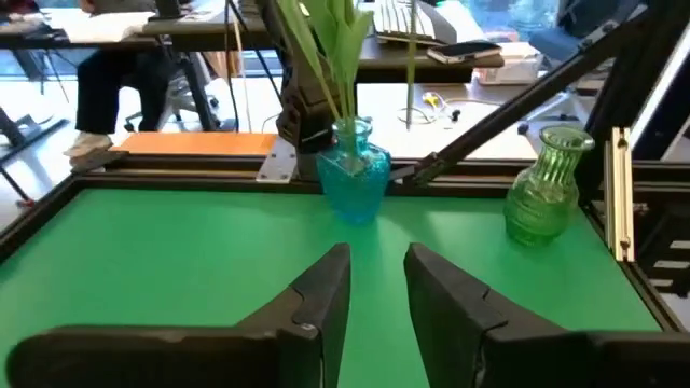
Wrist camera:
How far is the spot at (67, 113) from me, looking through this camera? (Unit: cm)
I'd estimate 270.3 cm.

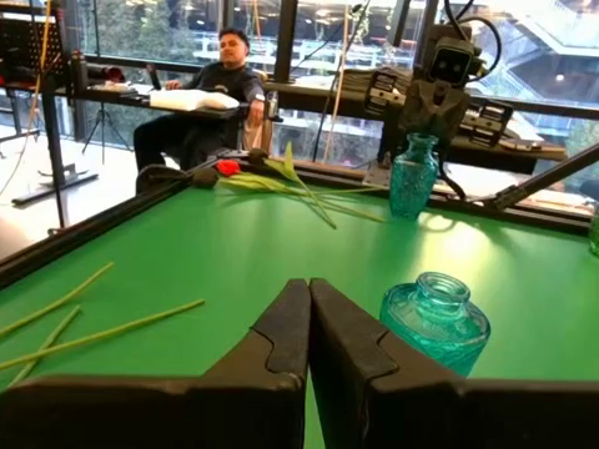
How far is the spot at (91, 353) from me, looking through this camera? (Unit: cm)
I'd estimate 31.5 cm.

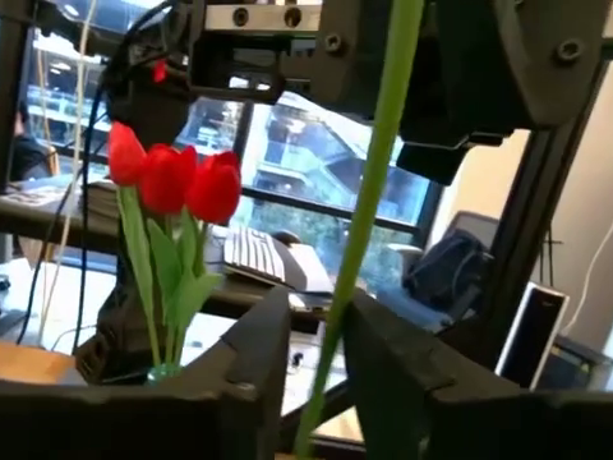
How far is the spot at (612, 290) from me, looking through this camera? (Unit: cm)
I'd estimate 288.3 cm.

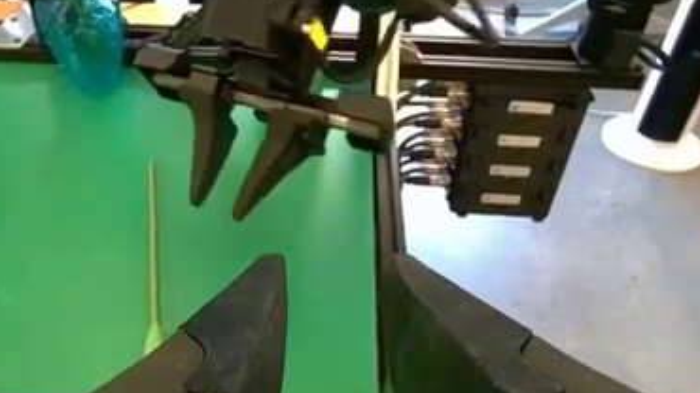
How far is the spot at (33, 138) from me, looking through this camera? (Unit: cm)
I'd estimate 55.7 cm.

